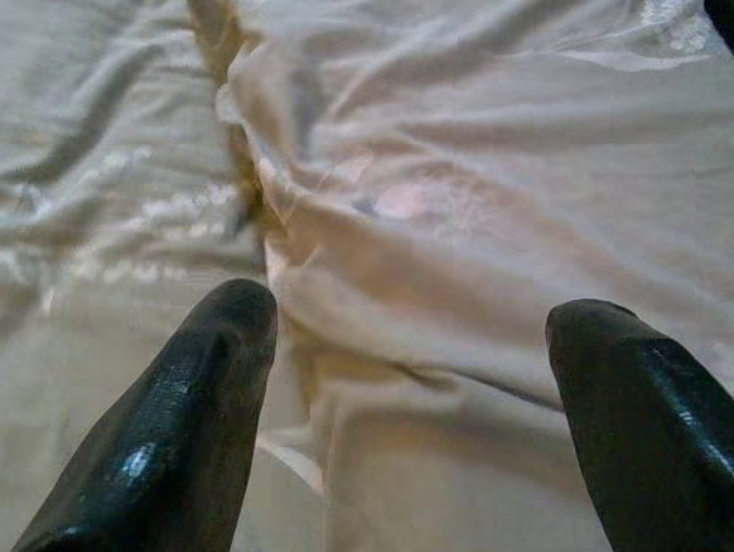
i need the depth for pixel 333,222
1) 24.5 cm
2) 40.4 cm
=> 1
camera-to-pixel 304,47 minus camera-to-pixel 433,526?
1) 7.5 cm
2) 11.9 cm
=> 2
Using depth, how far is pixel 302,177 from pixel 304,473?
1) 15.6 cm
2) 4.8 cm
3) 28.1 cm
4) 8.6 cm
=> 1
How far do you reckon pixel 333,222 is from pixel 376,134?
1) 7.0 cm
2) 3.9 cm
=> 1
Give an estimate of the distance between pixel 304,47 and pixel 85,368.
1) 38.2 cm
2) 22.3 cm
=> 2
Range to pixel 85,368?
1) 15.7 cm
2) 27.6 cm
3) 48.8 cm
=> 2
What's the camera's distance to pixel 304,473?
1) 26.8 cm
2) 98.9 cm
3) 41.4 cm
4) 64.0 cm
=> 1
